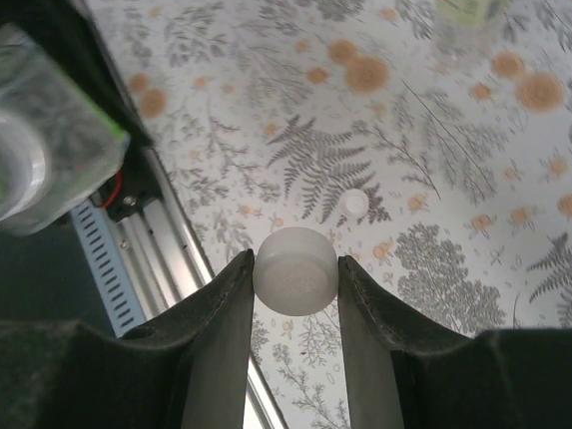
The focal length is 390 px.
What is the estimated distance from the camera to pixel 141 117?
1.643 feet

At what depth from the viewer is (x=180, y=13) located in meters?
0.520

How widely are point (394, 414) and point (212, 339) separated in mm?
36

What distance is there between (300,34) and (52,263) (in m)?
0.411

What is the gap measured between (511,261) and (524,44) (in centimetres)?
22.4

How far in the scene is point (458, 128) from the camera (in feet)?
1.273

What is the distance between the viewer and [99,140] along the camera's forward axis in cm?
15.2

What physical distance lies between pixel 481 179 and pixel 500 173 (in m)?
0.018

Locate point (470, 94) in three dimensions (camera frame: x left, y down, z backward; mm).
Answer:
(-189, -123, -392)

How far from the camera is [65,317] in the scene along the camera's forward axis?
1.541 ft

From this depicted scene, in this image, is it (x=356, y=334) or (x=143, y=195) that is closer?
(x=356, y=334)

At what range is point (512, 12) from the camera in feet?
1.303

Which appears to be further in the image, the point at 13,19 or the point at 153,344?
the point at 13,19

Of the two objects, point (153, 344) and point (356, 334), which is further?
point (356, 334)

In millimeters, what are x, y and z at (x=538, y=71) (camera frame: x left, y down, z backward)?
(-252, -143, -378)

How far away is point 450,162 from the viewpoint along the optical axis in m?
0.384

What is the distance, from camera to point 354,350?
101 mm

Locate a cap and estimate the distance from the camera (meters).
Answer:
[296, 261], 0.135 meters
